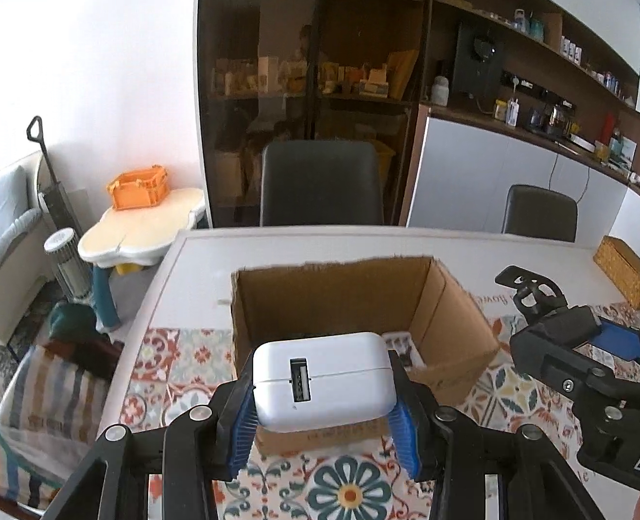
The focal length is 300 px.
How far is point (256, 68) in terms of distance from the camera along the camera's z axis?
3.205 ft

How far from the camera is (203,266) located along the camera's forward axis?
21.87 inches

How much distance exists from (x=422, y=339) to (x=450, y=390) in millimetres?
132

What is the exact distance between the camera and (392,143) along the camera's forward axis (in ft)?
4.14

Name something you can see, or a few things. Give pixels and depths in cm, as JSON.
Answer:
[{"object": "white charger", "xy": [324, 379], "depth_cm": 8.3}]

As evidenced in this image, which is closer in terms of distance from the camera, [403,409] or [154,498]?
[403,409]

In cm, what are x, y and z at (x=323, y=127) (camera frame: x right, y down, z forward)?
(1.3, -55.7, 116.9)

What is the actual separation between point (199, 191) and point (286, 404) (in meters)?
1.56

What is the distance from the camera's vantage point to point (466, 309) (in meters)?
0.29

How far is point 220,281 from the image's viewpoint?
52.4cm

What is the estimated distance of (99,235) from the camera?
1.10 meters

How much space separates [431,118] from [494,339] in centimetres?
96.6

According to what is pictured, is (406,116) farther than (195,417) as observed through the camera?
Yes

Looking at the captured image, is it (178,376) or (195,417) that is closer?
(195,417)

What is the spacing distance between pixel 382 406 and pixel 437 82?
1.41m

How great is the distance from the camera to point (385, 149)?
4.107 ft

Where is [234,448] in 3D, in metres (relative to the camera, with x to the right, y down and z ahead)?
(-0.023, 0.050, 0.067)

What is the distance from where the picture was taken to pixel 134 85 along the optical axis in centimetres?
113.1
